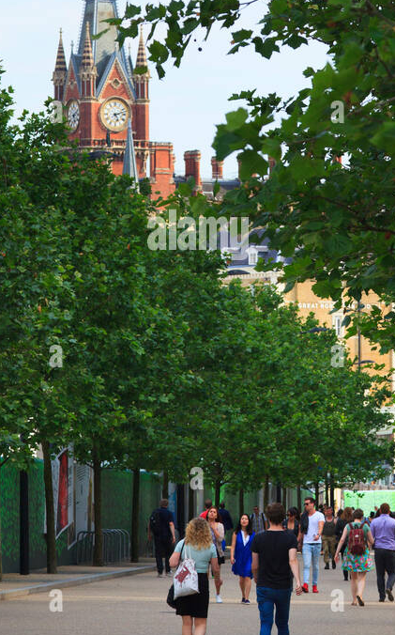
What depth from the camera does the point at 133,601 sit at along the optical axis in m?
35.7

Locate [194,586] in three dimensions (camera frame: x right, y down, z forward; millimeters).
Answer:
(-32, 3040, 20118)

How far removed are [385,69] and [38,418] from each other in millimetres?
32029

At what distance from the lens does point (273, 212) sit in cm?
1058

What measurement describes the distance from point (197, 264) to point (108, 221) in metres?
14.6

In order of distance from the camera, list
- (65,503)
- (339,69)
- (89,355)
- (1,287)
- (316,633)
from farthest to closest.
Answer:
(65,503) → (89,355) → (1,287) → (316,633) → (339,69)

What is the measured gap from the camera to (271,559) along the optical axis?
1958 centimetres

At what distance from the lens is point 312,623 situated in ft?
100

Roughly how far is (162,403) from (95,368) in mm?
3371

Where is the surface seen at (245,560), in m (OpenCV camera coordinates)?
(0.95, 4.82, 35.33)

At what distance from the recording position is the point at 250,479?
79551 mm

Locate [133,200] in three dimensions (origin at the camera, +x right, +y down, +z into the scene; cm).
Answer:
(-191, -349, 5291)

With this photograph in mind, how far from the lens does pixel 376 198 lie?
33.9 ft

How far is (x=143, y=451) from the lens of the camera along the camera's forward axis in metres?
55.2

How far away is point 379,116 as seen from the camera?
8.71m

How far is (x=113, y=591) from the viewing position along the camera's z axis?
133 ft

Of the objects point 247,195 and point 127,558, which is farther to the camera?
point 127,558

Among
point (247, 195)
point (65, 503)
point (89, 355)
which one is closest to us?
point (247, 195)

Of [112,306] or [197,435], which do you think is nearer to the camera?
[112,306]

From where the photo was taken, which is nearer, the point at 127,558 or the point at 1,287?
the point at 1,287

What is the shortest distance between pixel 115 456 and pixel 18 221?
19436 millimetres

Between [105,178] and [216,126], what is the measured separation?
139ft

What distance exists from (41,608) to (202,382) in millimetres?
25088
